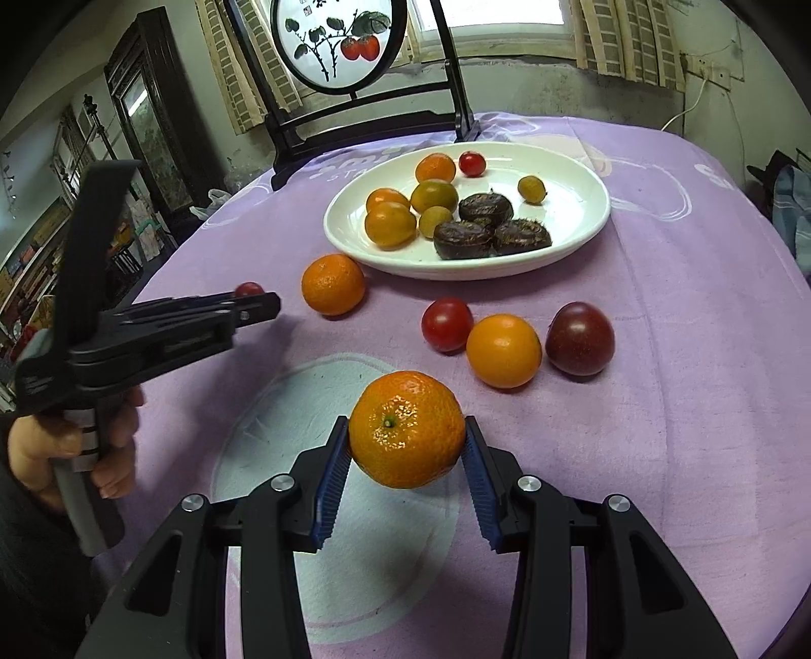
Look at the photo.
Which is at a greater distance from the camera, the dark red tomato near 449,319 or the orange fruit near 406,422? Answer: the dark red tomato
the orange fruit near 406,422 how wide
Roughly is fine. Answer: Maybe 4 centimetres.
